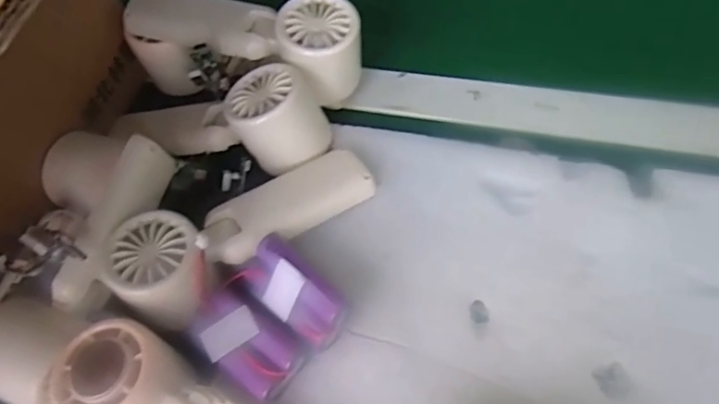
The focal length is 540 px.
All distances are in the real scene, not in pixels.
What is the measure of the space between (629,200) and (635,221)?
1.5 centimetres

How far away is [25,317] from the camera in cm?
31.8

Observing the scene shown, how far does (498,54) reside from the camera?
628 mm

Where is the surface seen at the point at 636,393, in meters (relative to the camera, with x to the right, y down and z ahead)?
(0.144, 0.100, 0.274)

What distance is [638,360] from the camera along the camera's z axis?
0.282m

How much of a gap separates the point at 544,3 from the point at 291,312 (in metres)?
0.484

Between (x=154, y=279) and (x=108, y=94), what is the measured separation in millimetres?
174

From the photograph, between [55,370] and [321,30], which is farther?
[321,30]

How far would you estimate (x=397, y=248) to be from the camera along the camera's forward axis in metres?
0.328

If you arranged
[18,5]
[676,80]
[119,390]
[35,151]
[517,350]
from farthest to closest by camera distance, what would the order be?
[676,80] → [35,151] → [517,350] → [119,390] → [18,5]

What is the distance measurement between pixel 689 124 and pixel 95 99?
0.403 m

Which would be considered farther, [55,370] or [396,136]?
[396,136]

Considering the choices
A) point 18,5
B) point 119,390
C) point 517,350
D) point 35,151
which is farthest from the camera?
point 35,151

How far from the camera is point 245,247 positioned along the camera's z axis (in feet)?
1.052

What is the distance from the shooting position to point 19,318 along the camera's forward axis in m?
0.315

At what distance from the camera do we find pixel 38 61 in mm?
311

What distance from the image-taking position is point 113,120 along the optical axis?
0.405 meters

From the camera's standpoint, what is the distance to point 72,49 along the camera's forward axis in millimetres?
345

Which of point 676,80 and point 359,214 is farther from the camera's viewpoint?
point 676,80

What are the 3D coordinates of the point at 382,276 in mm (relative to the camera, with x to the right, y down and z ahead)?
(14, 45, 320)

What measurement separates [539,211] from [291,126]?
162mm

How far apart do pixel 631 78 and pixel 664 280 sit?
1.206ft

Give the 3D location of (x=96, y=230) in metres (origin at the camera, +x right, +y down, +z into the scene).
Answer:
(-0.151, 0.017, 0.309)
